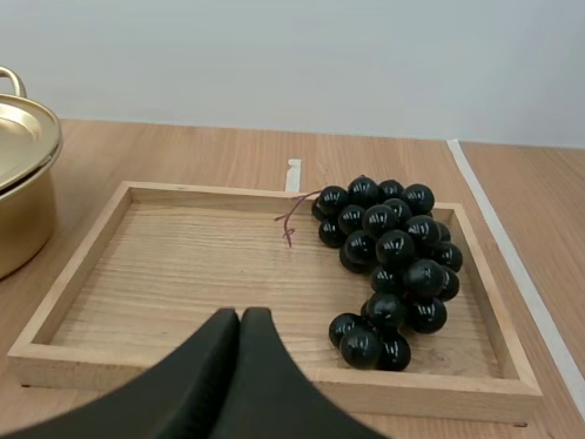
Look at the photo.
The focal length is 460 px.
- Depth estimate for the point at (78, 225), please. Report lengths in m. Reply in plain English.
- The z-distance from the camera to the point at (78, 225) is 0.344 m.
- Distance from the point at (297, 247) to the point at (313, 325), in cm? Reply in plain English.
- The 3D distance between the point at (313, 325) and the point at (297, 247) comes to 6.9 cm.
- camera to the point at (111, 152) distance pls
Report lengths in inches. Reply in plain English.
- The point at (111, 152) sits 17.0 in from the camera.
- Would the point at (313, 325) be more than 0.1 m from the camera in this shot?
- yes
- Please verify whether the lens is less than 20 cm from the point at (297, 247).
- no
